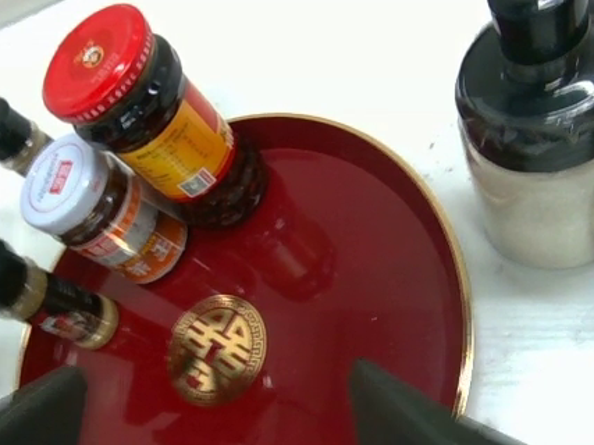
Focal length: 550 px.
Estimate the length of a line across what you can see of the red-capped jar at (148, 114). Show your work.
Real span: about 14.1 cm
Opposite edges: (69, 35), (248, 214)
Span in pixels = sqrt((248 - 69)^2 + (214 - 35)^2) = 253 px
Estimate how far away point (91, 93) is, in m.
0.252
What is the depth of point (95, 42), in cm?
26.6
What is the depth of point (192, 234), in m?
0.379
